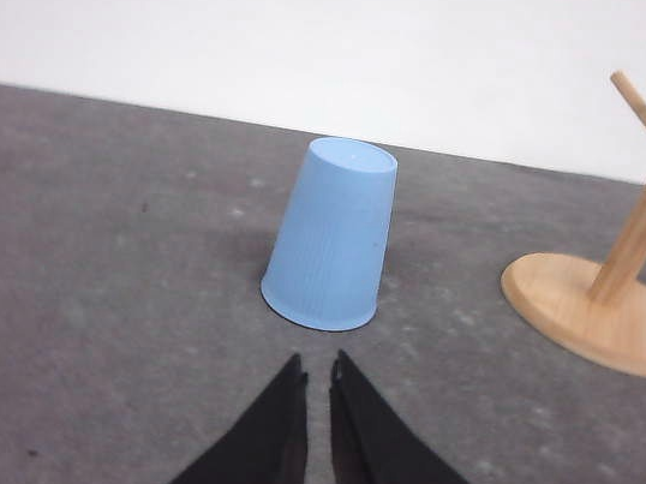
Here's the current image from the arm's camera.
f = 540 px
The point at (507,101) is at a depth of 74.4cm.
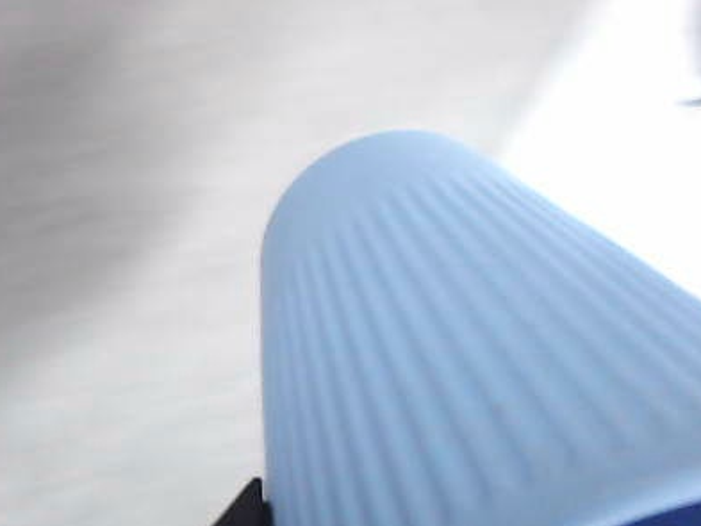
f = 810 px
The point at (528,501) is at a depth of 6.8cm.
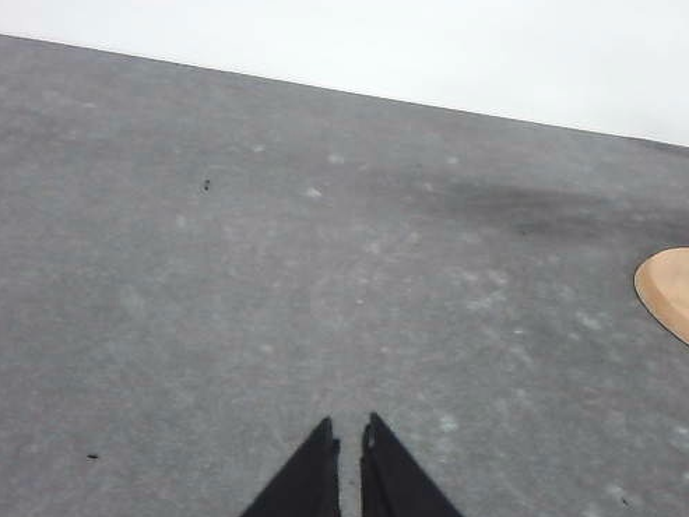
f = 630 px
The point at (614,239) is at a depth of 50.2cm.
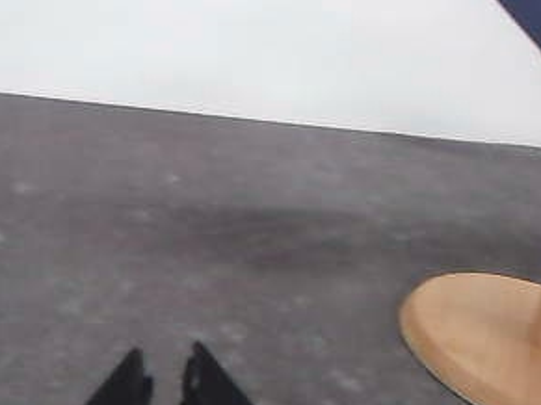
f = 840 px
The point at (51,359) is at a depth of 38.9cm.
